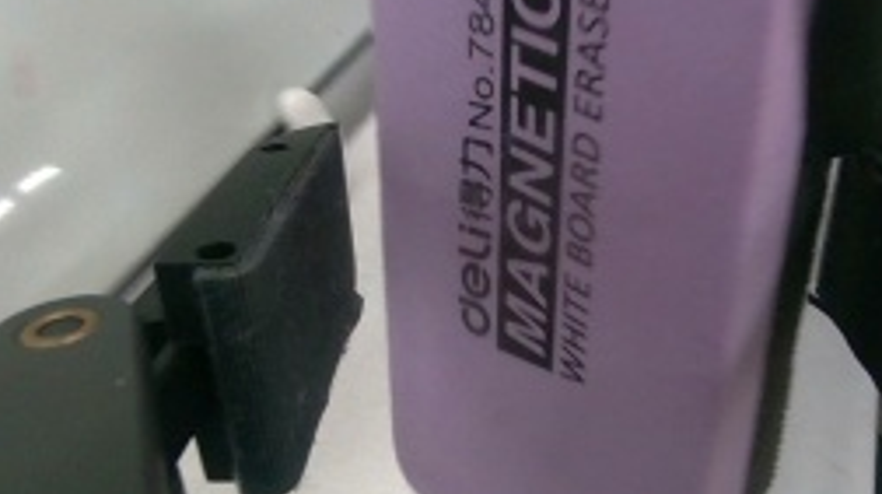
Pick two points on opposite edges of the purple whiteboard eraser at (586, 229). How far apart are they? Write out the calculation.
Real size ~ 4.9 cm
Endpoints: (386, 229), (785, 229)
Size in pixels = 785 - 386 = 399 px
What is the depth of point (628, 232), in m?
0.088
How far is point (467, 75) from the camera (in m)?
0.092
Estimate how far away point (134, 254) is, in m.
0.172
